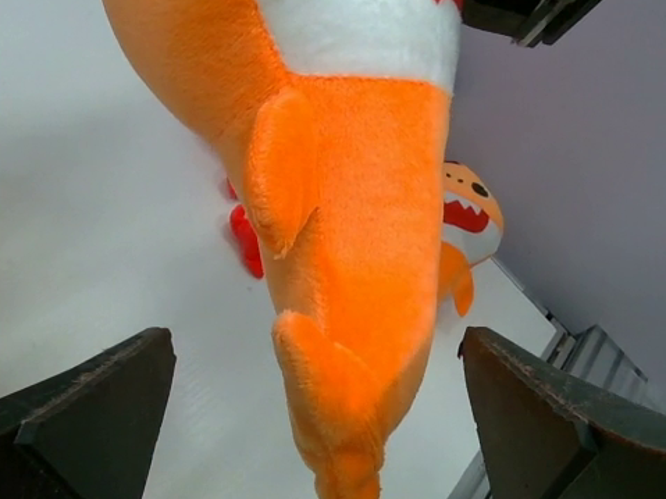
### if the hand moves 0.5 metres straight ahead, does it still fall short of the orange shark at pixel (472,214)
No

### left shift needed to align gripper with the orange shark at pixel (472,214)?
No

